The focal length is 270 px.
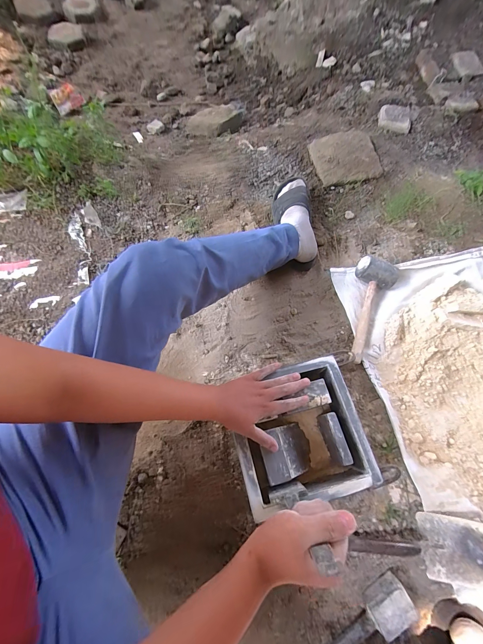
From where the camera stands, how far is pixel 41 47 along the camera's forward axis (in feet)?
4.75

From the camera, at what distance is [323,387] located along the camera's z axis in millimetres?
560

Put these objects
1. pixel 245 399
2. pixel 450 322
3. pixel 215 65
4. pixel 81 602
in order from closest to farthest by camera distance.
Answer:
pixel 81 602 < pixel 245 399 < pixel 450 322 < pixel 215 65

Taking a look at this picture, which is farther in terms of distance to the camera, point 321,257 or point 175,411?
point 321,257

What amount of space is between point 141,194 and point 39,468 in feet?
2.59

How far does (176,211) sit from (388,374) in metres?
0.76

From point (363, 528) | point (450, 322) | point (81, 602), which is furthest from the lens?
point (450, 322)

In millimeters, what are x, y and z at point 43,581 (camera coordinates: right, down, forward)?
(-213, 278, 296)

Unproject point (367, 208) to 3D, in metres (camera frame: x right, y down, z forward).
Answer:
(0.408, -0.370, 0.883)

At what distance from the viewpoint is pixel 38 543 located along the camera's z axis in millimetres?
312

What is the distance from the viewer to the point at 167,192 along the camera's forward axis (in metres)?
0.86

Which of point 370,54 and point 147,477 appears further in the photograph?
point 370,54

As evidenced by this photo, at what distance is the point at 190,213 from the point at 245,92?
1.17 metres

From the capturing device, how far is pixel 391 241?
837mm

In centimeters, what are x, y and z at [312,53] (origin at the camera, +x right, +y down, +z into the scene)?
(36.0, -137.0, 134.9)

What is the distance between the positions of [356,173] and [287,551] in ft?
3.23

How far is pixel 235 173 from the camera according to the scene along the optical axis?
2.966 ft

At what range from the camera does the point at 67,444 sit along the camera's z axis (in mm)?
368

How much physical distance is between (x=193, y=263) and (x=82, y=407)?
29.0cm

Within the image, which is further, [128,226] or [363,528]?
[128,226]

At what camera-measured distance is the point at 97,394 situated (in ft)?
1.10

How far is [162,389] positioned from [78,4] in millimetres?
2458

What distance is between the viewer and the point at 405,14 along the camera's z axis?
4.278 ft
